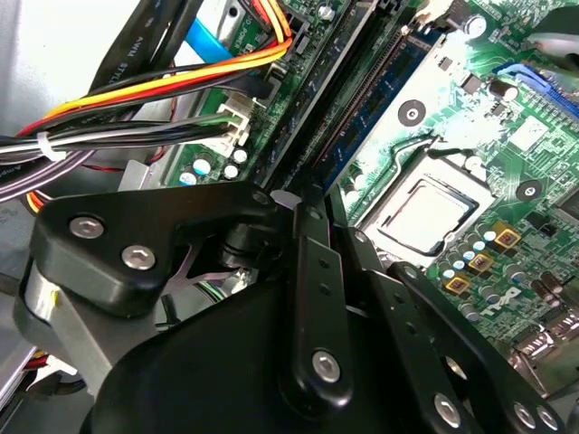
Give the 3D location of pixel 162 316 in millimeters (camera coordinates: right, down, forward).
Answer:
(-83, 68, 235)

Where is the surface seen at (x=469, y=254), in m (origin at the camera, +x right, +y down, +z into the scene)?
(0.094, 0.021, 0.186)

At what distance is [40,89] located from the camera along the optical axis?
169 mm

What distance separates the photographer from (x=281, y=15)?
0.347 ft

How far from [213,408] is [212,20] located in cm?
13.9

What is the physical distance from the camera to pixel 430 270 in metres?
0.197

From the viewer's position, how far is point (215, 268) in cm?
11.0

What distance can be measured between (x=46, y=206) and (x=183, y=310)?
174 mm

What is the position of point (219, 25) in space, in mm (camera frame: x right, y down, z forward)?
(-27, -75, 141)

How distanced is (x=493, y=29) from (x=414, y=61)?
0.121ft

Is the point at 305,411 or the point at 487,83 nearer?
the point at 305,411

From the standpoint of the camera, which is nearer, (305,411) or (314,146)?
(305,411)

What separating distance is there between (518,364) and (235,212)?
230 millimetres

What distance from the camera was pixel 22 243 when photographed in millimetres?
152

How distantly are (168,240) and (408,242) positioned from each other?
13.7 cm

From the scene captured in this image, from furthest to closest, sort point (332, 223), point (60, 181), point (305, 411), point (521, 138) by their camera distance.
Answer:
point (60, 181), point (521, 138), point (332, 223), point (305, 411)

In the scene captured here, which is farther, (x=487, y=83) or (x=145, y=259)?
(x=487, y=83)

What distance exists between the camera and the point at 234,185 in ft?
0.381

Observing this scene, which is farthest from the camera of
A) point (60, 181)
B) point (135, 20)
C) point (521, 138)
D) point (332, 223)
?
point (60, 181)

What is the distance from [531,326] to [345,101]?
19.1cm

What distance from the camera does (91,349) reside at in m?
0.066

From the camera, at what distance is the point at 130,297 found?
0.069 metres

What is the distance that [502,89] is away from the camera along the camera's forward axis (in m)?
0.140
